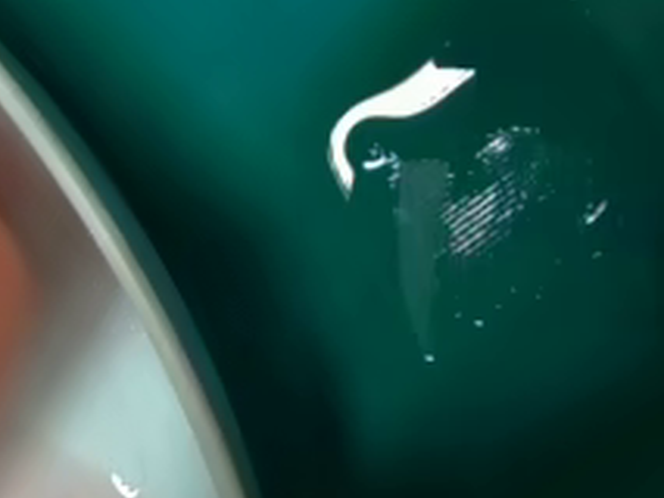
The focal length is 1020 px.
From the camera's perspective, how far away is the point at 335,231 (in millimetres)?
94

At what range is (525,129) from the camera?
8.9 cm

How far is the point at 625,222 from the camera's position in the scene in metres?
0.088

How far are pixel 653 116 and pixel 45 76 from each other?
56mm

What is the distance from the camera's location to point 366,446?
0.320 ft

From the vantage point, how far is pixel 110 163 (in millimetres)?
98

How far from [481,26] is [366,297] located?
26mm

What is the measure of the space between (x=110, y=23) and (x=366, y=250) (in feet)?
0.105

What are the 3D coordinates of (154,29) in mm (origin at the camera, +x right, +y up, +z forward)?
(-17, 20, 94)

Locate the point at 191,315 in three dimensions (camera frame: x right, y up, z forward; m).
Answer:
(-0.014, -0.007, 0.099)

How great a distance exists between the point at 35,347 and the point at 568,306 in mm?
52

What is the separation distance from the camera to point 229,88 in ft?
0.306

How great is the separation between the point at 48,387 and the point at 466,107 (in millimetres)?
49

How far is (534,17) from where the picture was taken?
87mm

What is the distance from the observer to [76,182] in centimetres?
9.6

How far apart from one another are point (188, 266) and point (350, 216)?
17 mm

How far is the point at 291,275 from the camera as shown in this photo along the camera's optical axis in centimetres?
9.6

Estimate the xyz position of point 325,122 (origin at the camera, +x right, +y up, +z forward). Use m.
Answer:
(-0.001, 0.011, 0.092)
